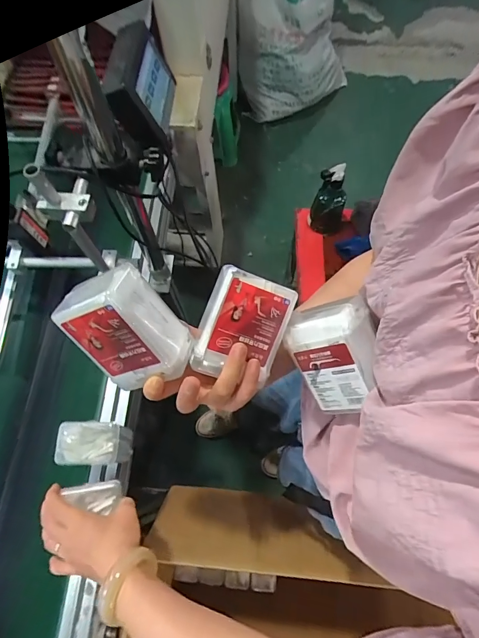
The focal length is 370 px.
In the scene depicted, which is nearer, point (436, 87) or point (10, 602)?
point (10, 602)

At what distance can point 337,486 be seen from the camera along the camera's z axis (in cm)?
37.8

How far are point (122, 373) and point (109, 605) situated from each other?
0.777 ft

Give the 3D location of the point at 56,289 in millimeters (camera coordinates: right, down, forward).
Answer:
(-351, -57, 713)

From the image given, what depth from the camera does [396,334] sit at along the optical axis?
283 millimetres

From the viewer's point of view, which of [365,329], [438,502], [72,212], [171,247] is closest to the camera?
[438,502]

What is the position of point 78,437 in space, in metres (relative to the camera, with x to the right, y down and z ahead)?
(-0.219, 0.161, 0.504)

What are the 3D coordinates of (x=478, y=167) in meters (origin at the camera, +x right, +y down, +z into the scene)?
(0.144, -0.092, 0.225)

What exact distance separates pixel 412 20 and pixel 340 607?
212.5 cm

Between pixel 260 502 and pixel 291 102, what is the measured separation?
4.669 feet

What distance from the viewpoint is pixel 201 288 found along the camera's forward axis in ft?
4.684

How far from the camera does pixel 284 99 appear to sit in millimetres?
1462

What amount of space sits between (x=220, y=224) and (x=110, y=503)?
3.078ft

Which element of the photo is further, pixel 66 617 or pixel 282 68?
pixel 282 68

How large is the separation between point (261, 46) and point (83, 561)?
5.502ft

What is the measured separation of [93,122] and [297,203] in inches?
53.57

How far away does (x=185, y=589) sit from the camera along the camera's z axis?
0.794 m

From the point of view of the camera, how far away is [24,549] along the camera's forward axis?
0.617m

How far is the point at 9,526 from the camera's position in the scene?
0.622 m

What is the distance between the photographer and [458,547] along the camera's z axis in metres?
0.200

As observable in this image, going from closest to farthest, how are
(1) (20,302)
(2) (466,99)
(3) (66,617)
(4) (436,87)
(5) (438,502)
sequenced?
1. (5) (438,502)
2. (2) (466,99)
3. (3) (66,617)
4. (1) (20,302)
5. (4) (436,87)

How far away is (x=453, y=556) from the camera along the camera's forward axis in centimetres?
20.1

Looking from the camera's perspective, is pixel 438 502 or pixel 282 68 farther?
pixel 282 68
